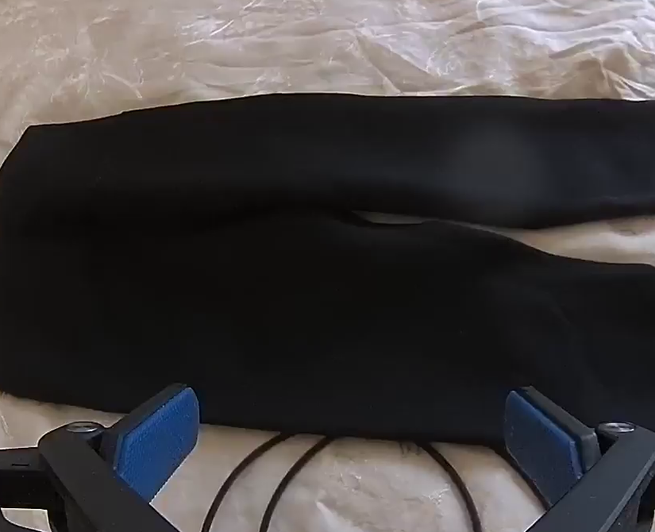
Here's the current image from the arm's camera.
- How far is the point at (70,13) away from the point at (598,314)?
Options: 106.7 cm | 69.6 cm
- 69.6 cm
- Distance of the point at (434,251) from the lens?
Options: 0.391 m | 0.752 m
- 0.391 m
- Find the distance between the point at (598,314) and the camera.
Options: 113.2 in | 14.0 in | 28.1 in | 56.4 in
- 14.0 in
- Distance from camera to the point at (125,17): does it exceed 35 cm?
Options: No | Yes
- Yes
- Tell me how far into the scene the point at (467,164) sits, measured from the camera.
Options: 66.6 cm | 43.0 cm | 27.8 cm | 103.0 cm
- 43.0 cm
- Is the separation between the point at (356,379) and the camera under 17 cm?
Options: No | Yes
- No
